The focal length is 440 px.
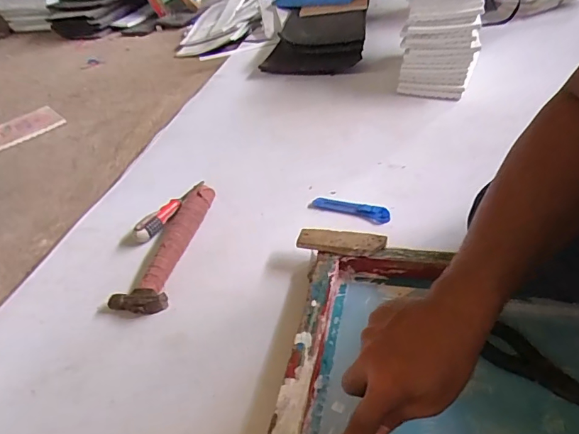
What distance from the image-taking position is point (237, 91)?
3.612 feet

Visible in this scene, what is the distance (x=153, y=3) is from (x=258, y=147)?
3.877 feet

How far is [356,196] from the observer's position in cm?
73.0

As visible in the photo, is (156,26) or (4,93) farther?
(156,26)

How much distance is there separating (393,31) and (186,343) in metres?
0.992

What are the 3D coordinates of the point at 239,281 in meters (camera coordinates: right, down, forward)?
(-0.071, 0.093, 0.634)

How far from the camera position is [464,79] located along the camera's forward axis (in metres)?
0.909

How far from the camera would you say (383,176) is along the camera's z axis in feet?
2.536

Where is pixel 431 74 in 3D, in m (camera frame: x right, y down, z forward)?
(0.305, -0.306, 0.918)

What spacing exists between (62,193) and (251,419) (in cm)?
68.5

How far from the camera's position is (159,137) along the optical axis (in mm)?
955

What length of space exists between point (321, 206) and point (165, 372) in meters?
0.338

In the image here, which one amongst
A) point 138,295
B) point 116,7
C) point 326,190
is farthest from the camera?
point 116,7

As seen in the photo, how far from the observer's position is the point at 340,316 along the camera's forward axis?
21.81 inches

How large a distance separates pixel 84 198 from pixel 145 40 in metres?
0.895

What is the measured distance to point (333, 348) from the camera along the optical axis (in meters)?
0.520

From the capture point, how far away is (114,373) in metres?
0.542

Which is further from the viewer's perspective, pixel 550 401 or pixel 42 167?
pixel 42 167

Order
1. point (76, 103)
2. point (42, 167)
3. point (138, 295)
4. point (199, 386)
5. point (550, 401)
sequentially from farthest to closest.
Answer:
point (76, 103) → point (42, 167) → point (138, 295) → point (199, 386) → point (550, 401)

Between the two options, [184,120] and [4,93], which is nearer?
[184,120]

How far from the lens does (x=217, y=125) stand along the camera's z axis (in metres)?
0.975

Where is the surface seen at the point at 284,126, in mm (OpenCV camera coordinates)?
(-9, -195, 943)

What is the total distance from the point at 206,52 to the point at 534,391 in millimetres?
1251
